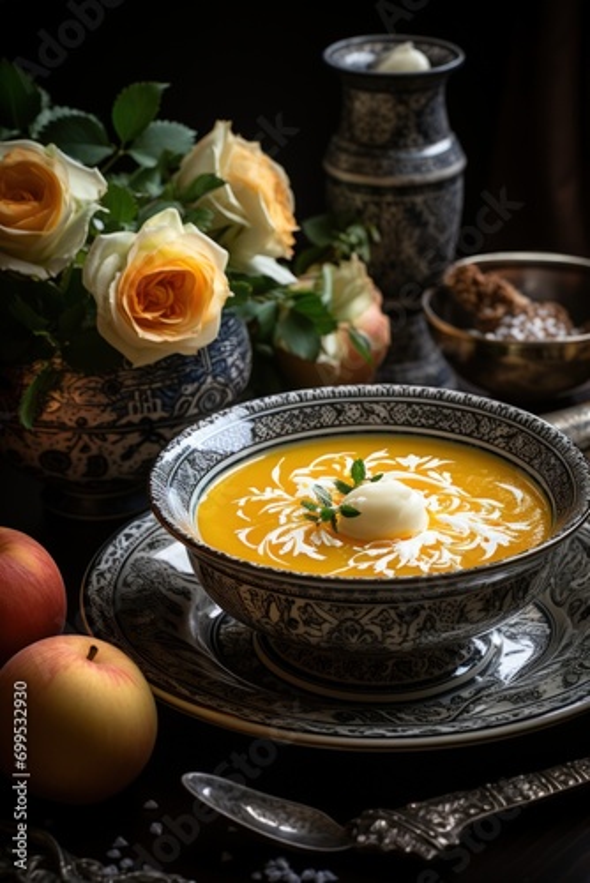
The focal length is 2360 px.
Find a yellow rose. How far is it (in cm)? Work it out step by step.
Location: (158, 288)
Opposite edges: (147, 362), (170, 209)
Size in the image = √((170 - 147)² + (362 - 209)²) = 155 px
Real size ≈ 7.4 cm
Distance = focal length × real size / size in the image = 2360 × 7.4 / 155 = 112.7 cm
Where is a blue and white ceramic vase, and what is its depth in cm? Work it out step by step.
Location: (398, 181)
Opposite edges: (384, 36), (419, 382)
Size in the image = √((419 - 384)² + (382 - 36)²) = 348 px
Real size ≈ 20.1 cm
Distance = focal length × real size / size in the image = 2360 × 20.1 / 348 = 136.3 cm
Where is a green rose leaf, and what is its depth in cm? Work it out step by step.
Location: (75, 135)
Opposite edges: (39, 117), (112, 152)
Size in the image = √((112 - 39)² + (152 - 117)²) = 81 px
Real size ≈ 4.2 cm
Distance = focal length × real size / size in the image = 2360 × 4.2 / 81 = 122.4 cm
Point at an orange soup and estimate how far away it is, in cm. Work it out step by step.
Location: (419, 513)
Opposite edges: (200, 509), (550, 509)
Size in the image = 550 - 200 = 350 px
Real size ≈ 15.7 cm
Distance = focal length × real size / size in the image = 2360 × 15.7 / 350 = 105.9 cm
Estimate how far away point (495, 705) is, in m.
0.999
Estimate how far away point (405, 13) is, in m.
1.514
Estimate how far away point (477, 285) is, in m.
1.382
